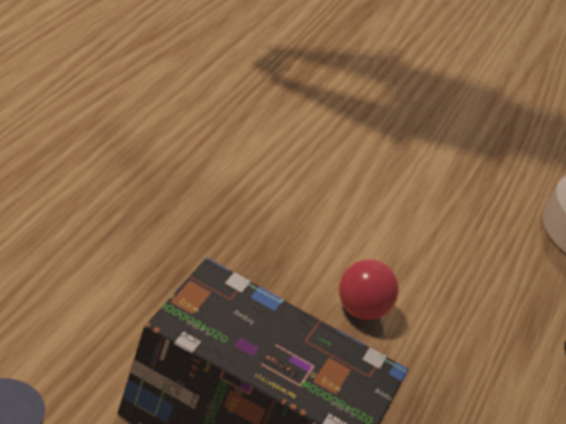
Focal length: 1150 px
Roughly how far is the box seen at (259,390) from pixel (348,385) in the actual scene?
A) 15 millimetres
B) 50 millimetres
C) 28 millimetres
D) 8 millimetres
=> B
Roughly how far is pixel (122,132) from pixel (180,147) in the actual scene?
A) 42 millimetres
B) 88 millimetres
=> A
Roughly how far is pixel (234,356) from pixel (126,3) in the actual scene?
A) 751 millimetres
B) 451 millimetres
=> B
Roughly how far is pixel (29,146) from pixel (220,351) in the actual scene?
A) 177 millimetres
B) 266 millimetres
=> B
